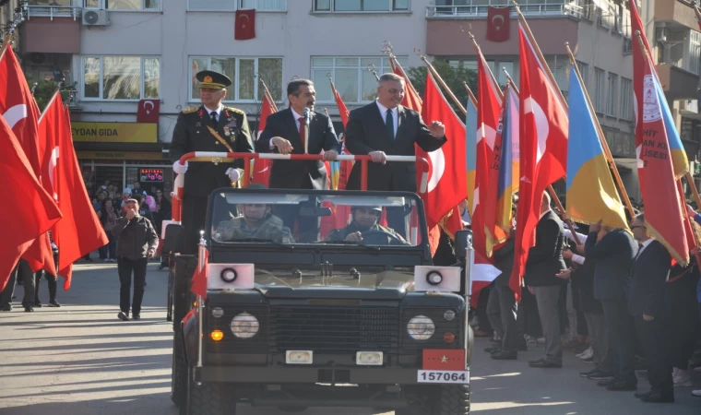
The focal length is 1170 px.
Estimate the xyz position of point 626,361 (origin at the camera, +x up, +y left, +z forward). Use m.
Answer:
(-1.50, -2.70, 11.45)

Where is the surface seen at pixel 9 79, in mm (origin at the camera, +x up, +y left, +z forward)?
(1488, 3970, 13633)

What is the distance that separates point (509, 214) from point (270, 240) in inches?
222

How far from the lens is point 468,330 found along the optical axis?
7547mm

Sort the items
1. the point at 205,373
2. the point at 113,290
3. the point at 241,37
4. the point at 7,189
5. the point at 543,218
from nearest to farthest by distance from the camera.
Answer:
the point at 205,373
the point at 7,189
the point at 543,218
the point at 113,290
the point at 241,37

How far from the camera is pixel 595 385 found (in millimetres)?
11773

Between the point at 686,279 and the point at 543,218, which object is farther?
the point at 543,218

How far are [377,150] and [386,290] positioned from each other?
2.92 meters

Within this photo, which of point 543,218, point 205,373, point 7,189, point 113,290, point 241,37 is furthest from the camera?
point 241,37

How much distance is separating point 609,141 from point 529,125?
99.6 ft

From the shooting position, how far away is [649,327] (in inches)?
424

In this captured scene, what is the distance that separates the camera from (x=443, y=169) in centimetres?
1565

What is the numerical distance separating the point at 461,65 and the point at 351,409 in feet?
96.1

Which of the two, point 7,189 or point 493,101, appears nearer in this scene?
point 7,189

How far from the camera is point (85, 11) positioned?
4134cm

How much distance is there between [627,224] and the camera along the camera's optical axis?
40.8 feet

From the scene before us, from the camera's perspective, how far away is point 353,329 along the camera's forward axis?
24.2 ft

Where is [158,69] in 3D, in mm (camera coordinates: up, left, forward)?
(4945, 6896, 41969)

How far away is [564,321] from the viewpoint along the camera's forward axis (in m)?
15.2

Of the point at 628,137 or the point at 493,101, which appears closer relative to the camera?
the point at 493,101

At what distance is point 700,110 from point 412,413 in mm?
24722

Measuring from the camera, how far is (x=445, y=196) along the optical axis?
15.1 metres

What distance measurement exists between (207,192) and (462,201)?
24.1 feet
